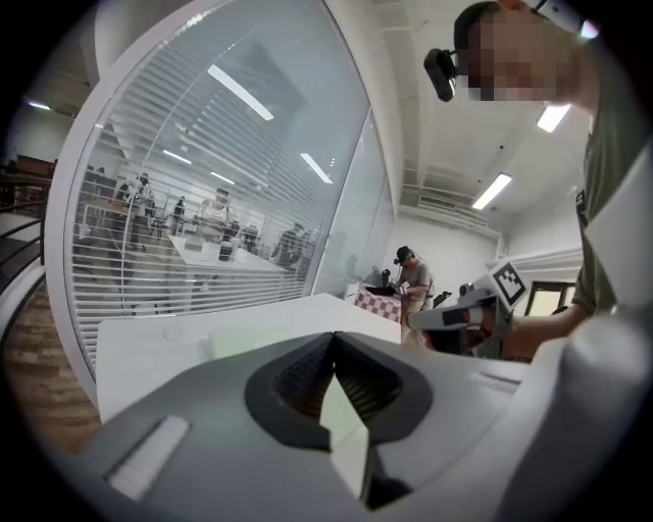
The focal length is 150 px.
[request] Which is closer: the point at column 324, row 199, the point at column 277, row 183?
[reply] The point at column 277, row 183
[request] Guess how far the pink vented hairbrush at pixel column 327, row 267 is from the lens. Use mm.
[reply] Not in this picture
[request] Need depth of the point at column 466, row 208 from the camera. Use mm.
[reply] About 3039 mm
